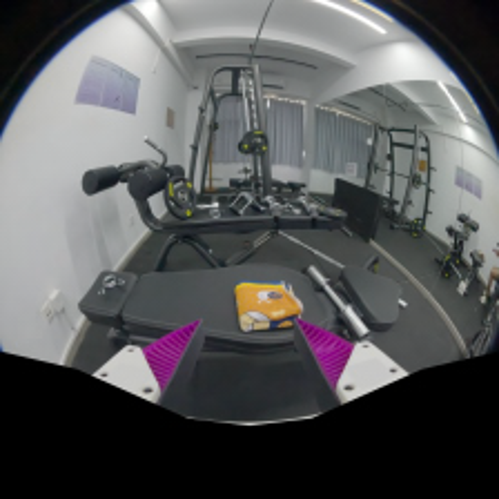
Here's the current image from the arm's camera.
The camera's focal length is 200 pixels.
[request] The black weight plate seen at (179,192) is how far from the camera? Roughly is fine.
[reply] 1035 millimetres
